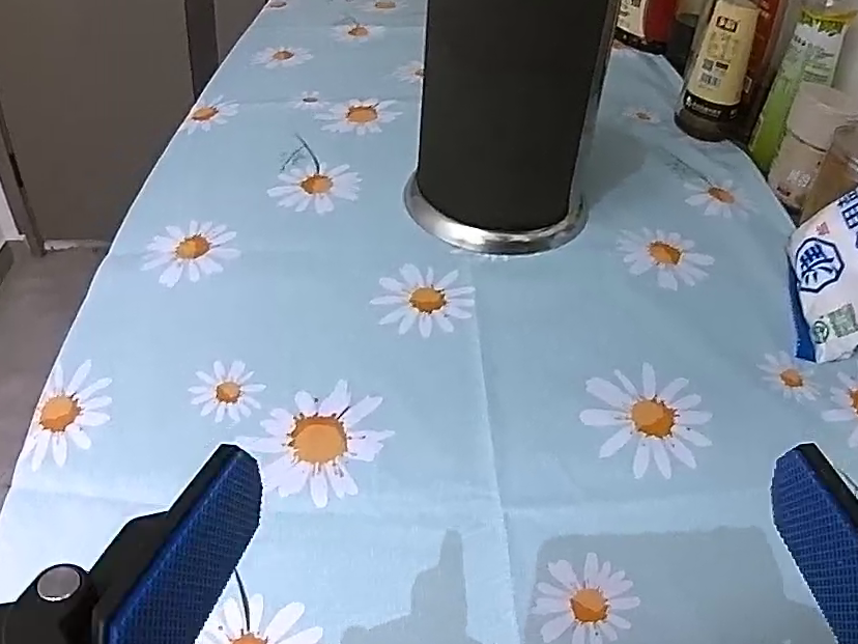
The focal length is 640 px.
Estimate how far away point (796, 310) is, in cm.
36.9
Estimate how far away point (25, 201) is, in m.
1.404
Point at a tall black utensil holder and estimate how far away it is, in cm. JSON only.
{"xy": [515, 51], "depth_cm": 30.9}
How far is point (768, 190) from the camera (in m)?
0.471
